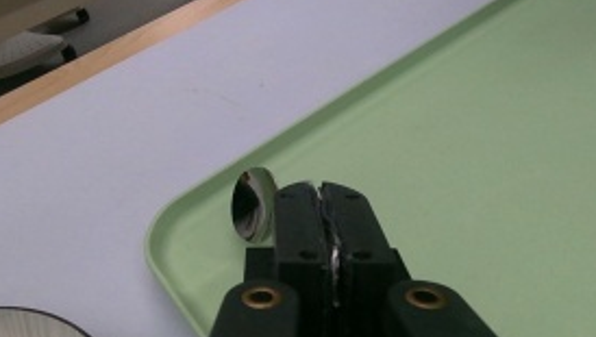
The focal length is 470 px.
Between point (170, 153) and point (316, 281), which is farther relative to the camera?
point (170, 153)

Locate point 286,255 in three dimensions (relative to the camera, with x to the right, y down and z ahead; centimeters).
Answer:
(-0.2, 1.5, 8.3)

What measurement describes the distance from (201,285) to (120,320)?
42 millimetres

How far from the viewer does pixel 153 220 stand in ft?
0.81

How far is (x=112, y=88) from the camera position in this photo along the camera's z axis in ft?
1.25

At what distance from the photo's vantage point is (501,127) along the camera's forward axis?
27.7 centimetres

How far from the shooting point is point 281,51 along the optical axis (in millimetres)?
380

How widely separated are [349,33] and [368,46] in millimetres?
28

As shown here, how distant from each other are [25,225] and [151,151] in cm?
9.0

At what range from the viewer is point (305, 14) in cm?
42.1

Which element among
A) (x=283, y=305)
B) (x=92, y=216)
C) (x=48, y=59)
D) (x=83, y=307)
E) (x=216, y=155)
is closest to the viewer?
(x=283, y=305)

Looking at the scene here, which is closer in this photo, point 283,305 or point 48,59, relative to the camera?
point 283,305

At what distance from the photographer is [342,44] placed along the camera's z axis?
1.223ft

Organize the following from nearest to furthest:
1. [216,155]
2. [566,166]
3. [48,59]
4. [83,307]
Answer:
[83,307] < [566,166] < [216,155] < [48,59]

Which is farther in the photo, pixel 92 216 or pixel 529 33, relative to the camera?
pixel 529 33

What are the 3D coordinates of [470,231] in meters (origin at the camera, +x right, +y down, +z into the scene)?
(0.082, 0.030, 0.228)

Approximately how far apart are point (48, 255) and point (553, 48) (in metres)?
0.34

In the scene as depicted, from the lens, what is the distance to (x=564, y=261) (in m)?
0.21

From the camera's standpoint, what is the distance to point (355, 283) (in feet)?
0.26

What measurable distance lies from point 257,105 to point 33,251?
0.17 m

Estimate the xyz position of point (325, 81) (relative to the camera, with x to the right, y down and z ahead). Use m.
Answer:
(0.018, -0.061, 0.340)

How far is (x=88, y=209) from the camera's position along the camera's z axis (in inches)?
10.95
